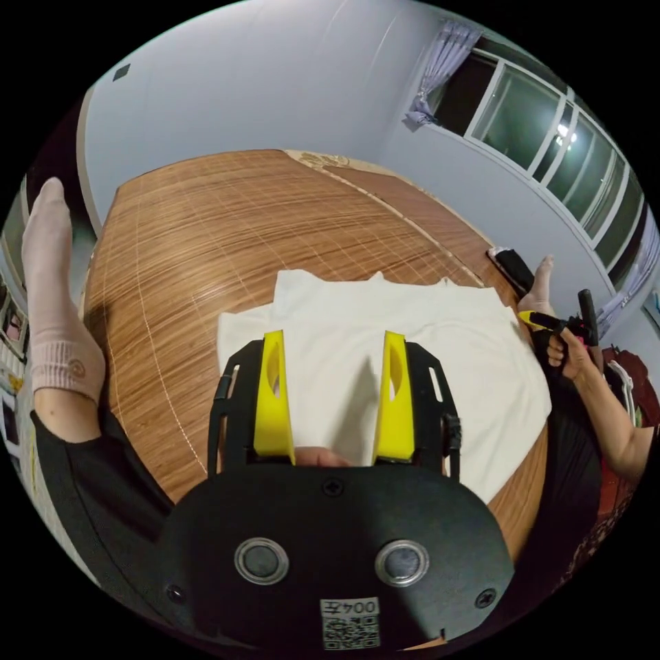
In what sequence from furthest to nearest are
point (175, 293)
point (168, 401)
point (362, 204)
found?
point (362, 204) > point (175, 293) > point (168, 401)

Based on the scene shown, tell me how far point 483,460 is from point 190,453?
1.119 feet

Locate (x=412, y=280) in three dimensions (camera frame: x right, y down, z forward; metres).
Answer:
(0.157, -0.112, 0.360)

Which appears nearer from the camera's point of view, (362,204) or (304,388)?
(304,388)

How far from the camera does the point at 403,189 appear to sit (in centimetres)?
84.4

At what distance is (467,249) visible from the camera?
2.010 ft

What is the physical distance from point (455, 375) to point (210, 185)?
75.7 cm

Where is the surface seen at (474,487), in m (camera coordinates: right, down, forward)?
(0.178, 0.189, 0.160)

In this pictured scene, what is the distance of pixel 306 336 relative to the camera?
0.232 meters

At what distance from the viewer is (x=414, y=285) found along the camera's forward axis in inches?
13.67

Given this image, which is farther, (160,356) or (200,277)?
(200,277)

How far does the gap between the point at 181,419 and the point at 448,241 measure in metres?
0.817

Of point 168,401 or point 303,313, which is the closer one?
point 168,401

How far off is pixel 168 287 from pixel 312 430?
270 mm

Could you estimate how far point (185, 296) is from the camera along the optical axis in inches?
8.39

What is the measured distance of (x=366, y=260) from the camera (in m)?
0.350

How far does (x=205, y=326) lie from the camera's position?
0.203 metres

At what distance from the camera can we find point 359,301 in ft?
0.934

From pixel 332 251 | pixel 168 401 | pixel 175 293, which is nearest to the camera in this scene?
pixel 168 401

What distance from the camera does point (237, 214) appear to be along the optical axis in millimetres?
336

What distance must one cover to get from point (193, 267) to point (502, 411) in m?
0.526

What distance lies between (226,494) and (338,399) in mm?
168

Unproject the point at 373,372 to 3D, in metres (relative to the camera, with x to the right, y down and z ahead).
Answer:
(0.049, 0.043, 0.231)
